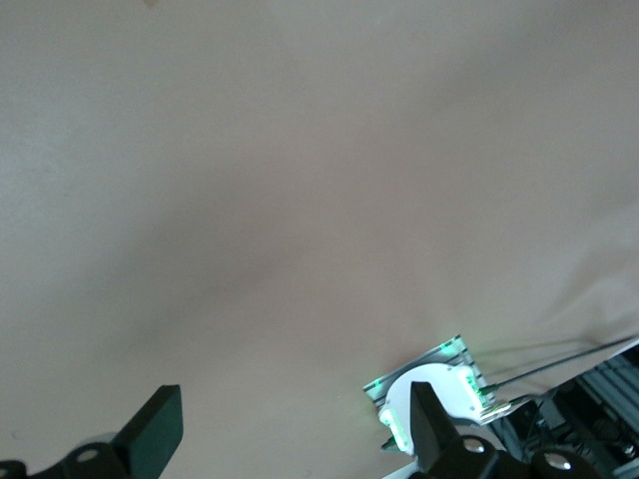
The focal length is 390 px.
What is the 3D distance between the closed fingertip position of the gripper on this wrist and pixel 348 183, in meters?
0.374

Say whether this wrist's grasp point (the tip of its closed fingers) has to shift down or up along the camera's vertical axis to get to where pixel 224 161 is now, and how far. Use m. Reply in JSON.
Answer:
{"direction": "up", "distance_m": 0.163}

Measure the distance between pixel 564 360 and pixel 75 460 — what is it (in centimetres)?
81.4

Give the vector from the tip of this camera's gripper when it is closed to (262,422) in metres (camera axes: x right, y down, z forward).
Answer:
(-0.094, 0.246, 0.498)

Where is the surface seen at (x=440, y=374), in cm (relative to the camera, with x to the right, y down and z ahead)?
(20.1, 22.3, 65.6)

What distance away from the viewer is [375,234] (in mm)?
543

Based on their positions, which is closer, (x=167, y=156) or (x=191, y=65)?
(x=191, y=65)

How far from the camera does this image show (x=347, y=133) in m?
0.480

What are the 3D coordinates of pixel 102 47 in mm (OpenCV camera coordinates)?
(-232, -207, 404)

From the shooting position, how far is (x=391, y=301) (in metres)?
0.595

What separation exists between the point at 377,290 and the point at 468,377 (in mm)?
254

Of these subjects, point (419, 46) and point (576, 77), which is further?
point (576, 77)

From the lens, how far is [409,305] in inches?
23.78

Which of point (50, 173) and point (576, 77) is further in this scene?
point (576, 77)

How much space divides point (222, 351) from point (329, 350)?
0.168 m

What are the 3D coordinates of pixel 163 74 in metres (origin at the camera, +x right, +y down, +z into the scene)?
(-0.175, -0.187, 0.422)

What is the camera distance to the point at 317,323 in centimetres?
59.2

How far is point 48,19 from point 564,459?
1.724 feet

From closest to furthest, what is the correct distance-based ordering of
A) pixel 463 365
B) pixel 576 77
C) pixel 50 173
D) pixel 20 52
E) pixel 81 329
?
pixel 20 52 < pixel 50 173 < pixel 576 77 < pixel 81 329 < pixel 463 365

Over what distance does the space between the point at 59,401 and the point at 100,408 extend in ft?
0.190

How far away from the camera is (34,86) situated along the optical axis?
40.9 centimetres

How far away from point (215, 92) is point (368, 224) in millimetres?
255

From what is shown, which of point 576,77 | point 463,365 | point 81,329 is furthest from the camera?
point 463,365

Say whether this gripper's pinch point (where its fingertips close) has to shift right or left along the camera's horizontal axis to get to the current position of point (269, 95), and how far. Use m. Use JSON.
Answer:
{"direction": "left", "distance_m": 0.052}

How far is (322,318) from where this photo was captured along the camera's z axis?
0.590 metres

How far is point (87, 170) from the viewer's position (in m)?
0.452

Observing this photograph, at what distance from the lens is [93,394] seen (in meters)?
0.586
